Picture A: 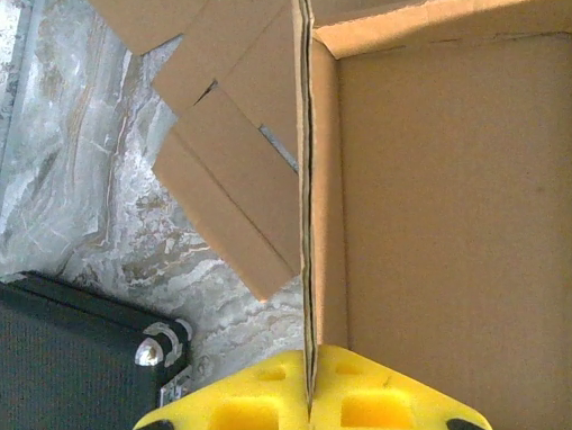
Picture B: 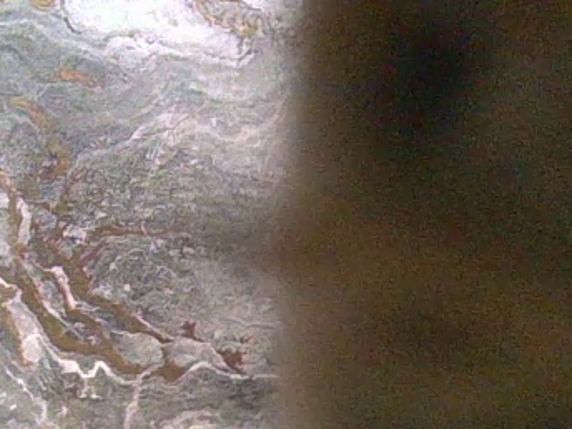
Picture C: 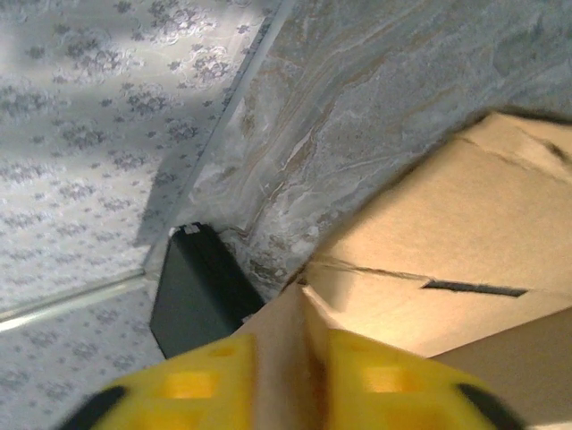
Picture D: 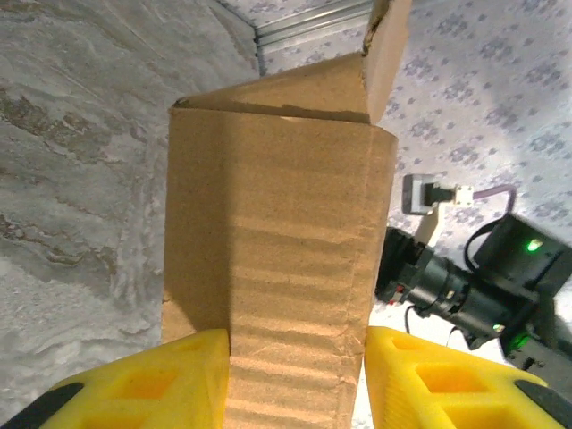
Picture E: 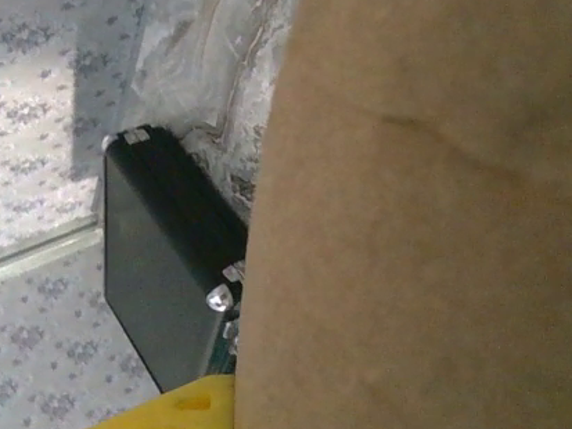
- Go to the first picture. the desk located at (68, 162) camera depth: 43cm
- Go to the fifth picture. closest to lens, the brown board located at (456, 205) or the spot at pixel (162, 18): The brown board located at (456, 205)
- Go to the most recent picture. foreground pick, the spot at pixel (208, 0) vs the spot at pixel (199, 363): The spot at pixel (208, 0)
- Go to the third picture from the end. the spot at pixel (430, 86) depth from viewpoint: 27cm
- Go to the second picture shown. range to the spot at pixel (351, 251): 16cm
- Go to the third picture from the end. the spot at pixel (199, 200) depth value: 58cm
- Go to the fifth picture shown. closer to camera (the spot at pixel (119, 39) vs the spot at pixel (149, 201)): The spot at pixel (149, 201)
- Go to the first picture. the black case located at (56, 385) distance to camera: 39cm
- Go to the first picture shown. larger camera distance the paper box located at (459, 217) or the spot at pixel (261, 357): The spot at pixel (261, 357)
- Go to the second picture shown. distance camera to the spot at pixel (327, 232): 16cm
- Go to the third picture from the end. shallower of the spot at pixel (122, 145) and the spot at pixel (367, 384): The spot at pixel (367, 384)
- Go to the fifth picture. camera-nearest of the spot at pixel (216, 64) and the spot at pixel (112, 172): The spot at pixel (216, 64)
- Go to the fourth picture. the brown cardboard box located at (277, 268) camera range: 9cm
